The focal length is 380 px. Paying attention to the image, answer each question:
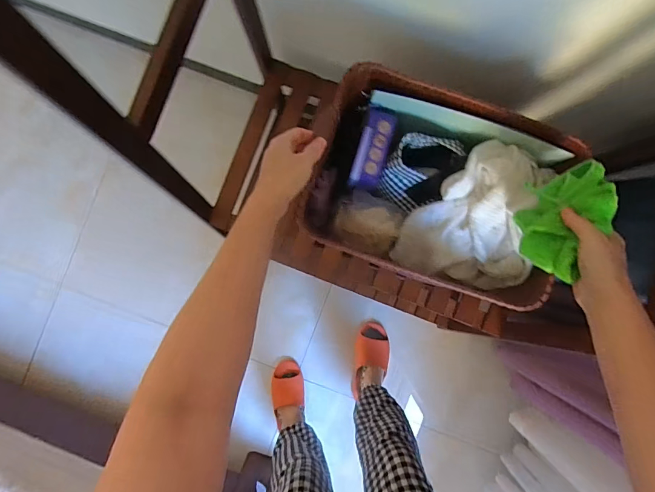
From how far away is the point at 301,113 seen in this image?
812mm

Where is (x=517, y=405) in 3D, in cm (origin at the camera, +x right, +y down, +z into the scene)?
(53.6, 44.8, 106.0)

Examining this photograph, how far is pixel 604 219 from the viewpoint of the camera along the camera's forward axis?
429 mm

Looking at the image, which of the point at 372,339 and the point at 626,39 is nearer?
the point at 626,39

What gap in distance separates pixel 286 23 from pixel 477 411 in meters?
1.143

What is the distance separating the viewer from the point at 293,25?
760 mm

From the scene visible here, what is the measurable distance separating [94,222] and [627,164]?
1385 millimetres

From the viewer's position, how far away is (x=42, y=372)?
45.84 inches

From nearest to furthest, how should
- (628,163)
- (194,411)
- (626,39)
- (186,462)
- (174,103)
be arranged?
1. (186,462)
2. (194,411)
3. (626,39)
4. (628,163)
5. (174,103)

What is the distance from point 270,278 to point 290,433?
43.7 cm

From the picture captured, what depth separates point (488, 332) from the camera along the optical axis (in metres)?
0.783

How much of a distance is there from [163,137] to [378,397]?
0.932 metres

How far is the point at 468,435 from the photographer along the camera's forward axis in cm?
113.3

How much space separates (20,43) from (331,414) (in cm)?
113.6

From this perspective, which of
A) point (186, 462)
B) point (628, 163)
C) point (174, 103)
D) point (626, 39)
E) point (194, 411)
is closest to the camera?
point (186, 462)

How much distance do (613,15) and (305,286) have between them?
913mm

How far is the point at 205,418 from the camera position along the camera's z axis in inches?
10.76

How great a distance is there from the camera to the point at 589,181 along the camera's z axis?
1.477ft

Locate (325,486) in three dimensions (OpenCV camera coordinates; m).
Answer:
(-0.003, 0.444, 0.696)

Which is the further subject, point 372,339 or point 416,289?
point 372,339

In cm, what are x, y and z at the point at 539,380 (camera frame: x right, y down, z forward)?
(56.5, 35.8, 100.4)

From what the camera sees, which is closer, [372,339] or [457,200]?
[457,200]

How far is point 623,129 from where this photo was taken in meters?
0.680
